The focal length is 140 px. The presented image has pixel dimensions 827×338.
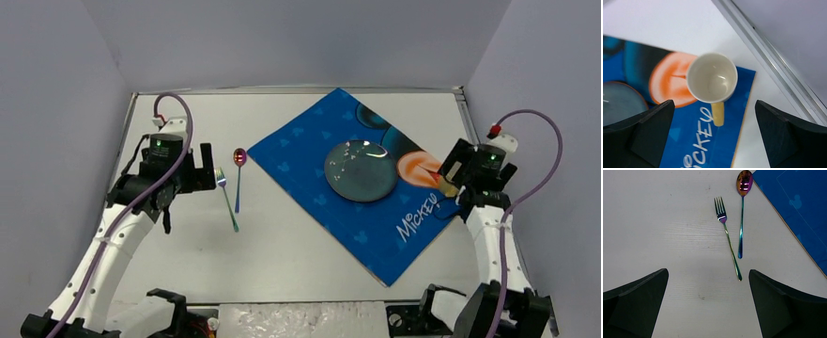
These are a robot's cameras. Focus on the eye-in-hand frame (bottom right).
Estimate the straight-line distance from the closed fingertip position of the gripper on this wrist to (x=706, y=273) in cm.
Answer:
19.5

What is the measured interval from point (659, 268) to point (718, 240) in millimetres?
161

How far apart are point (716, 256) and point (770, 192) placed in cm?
20.5

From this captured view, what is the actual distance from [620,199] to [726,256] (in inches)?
11.48

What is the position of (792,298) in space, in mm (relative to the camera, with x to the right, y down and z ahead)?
(40, 22, 69)

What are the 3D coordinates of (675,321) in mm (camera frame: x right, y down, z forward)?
(-98, 166, 345)

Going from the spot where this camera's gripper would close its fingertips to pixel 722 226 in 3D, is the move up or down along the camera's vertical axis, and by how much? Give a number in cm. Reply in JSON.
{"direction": "up", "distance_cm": 8.9}

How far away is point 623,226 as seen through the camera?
0.331 meters

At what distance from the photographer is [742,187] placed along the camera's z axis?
1.050ft

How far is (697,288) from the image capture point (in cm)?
34.3

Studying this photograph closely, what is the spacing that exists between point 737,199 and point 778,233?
13.4cm

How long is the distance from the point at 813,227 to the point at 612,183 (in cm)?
50.5

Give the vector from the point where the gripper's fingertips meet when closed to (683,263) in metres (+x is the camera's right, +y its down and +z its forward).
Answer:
(-0.068, 0.000, 0.190)

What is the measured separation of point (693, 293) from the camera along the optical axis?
34.3 centimetres

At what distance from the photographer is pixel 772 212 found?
1.116ft

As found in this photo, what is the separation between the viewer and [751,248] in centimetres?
34.3

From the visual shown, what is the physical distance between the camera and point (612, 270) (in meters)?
0.335

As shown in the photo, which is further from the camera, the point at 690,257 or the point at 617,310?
the point at 690,257

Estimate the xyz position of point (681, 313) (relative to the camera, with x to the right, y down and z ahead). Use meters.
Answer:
(-0.082, 0.143, 0.344)

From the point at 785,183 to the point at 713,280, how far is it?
0.983 ft

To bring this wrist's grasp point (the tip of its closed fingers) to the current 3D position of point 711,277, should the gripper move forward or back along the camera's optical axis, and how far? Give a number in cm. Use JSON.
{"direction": "forward", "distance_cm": 19.4}

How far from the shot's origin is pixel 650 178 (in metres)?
0.328

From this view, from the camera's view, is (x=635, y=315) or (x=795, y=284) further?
(x=795, y=284)

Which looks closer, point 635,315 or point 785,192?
point 635,315

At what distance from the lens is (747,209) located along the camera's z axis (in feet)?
1.110
